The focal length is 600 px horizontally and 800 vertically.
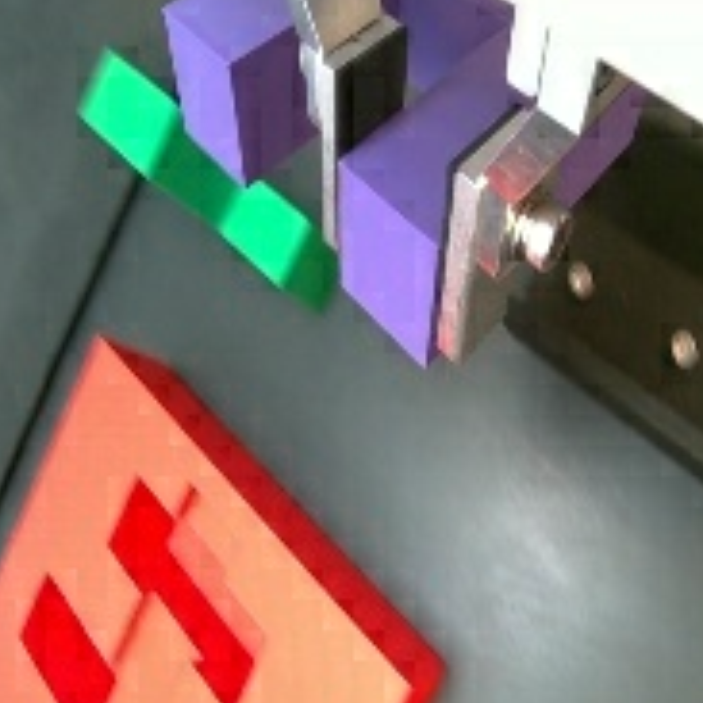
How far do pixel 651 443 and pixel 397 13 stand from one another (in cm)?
17.7

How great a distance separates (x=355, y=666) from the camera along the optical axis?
252 mm

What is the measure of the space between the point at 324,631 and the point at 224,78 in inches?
6.97

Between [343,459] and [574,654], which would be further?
[343,459]

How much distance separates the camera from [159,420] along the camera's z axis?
1.053 ft

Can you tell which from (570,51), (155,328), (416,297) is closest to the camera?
(570,51)

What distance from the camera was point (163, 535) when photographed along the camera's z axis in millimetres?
357

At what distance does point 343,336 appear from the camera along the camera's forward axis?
0.34m

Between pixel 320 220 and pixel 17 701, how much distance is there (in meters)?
0.27

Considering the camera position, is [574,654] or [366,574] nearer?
[574,654]

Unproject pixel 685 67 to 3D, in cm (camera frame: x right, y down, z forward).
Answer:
(3.9, -2.5, 6.9)

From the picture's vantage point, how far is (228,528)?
29.2cm

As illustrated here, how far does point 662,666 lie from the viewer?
24.9cm

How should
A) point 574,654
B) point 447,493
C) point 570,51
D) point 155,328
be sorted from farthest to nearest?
point 155,328 > point 447,493 > point 574,654 > point 570,51

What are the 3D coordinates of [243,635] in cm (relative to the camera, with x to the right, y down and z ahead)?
(-6.0, 11.9, 33.1)

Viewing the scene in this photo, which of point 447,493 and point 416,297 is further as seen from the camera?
point 447,493

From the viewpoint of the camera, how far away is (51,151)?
413 mm

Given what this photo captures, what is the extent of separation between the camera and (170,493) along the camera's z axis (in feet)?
1.02

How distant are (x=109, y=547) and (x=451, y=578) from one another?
182 mm

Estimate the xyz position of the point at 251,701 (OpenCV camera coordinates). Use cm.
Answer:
(-4.6, 12.0, 27.1)

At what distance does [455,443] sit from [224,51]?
19.1 centimetres

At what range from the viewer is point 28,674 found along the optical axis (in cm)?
33.2

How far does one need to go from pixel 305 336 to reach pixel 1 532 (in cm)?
26.3
